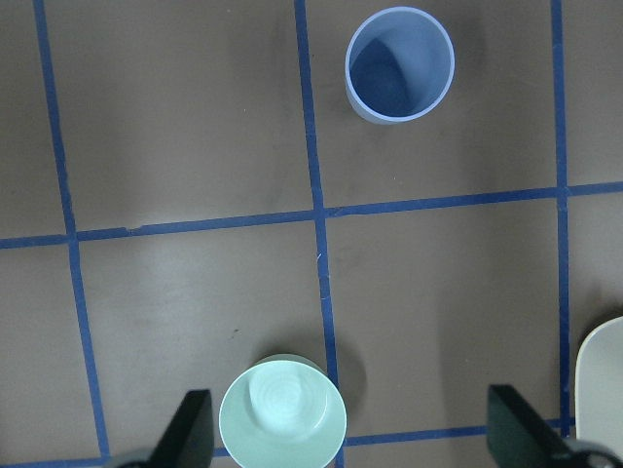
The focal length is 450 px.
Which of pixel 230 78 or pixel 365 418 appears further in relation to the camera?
pixel 365 418

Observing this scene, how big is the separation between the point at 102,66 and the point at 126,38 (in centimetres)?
3.5

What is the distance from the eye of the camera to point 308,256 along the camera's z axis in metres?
0.448

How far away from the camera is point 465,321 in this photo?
456 mm

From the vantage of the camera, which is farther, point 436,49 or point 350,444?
point 350,444

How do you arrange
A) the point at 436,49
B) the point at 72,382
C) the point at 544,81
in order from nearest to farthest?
the point at 436,49 → the point at 544,81 → the point at 72,382

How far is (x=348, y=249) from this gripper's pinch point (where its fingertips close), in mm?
291

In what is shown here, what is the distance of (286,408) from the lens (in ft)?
1.531

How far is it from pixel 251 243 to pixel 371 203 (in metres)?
0.124

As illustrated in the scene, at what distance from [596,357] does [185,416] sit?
0.451 meters

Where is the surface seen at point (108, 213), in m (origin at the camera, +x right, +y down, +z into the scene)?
(-0.201, -0.021, 0.444)

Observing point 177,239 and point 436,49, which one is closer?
point 436,49

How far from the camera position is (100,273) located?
1.481ft

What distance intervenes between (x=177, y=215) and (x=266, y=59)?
0.171 m

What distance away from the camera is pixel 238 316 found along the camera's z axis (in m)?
0.456

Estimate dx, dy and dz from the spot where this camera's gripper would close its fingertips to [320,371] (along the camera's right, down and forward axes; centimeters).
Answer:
(-0.5, 7.0, 26.1)

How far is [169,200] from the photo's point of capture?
442mm

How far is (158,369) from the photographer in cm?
46.4

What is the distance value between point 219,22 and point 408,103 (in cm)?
19.1

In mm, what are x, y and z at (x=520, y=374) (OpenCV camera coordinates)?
(211, 144, 462)

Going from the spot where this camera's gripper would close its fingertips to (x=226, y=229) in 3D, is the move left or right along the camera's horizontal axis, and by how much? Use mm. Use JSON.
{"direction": "left", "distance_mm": 97}

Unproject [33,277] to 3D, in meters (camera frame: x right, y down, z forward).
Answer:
(-0.280, 0.043, 0.452)

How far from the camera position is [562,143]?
433 mm

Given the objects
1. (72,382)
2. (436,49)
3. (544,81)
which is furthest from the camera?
(72,382)

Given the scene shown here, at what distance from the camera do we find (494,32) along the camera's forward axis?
42.1 cm

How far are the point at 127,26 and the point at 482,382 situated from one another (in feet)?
1.611

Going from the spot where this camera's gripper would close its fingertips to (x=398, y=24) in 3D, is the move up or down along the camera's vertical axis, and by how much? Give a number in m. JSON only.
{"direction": "up", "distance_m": 0.218}
